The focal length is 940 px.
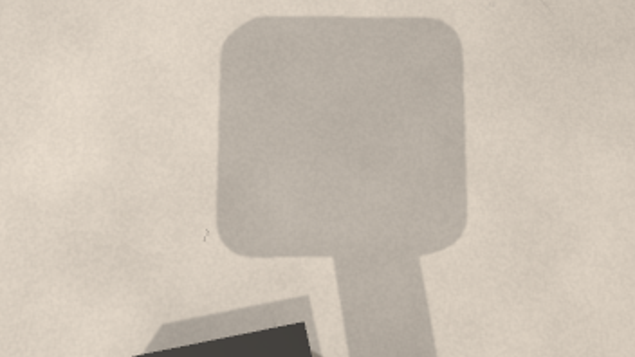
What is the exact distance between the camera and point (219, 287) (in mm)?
176

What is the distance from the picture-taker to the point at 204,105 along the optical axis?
0.18 m

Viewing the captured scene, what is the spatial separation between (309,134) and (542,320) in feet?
0.19

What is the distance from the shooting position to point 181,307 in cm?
17.4

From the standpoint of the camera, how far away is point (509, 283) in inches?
7.30

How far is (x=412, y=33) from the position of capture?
19.4 centimetres

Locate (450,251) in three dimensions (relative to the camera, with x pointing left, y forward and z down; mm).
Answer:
(-26, 185, 14)

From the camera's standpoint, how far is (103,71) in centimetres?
18.2

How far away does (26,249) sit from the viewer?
172 mm

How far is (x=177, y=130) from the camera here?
0.18m

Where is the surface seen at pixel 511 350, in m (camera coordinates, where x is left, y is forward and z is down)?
(-0.037, 0.182, 0.033)

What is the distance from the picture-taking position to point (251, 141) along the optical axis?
7.22 inches

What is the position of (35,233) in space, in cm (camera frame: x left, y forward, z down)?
(5.3, 17.2, 1.0)
